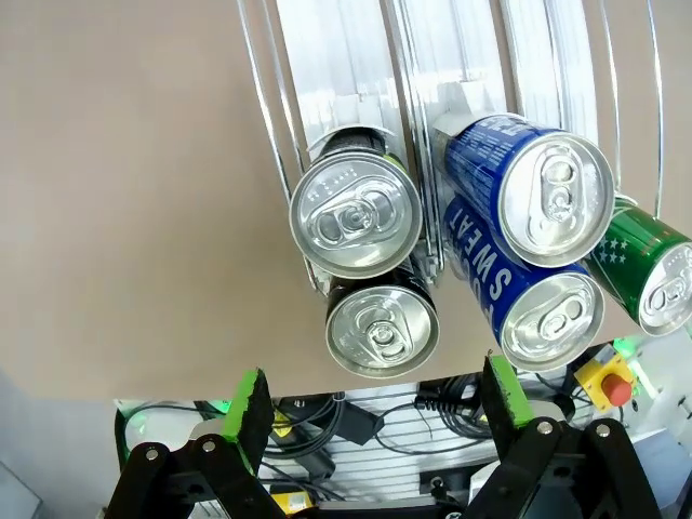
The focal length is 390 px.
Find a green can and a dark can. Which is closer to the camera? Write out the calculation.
Green can: pixel (640, 262), depth ≈ 15.0 cm
Dark can: pixel (383, 324), depth ≈ 17.2 cm
Comparison: 15.0 < 17.2
Answer: green can
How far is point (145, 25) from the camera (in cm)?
22.0
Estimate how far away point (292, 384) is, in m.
0.35
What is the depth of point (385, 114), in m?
0.24
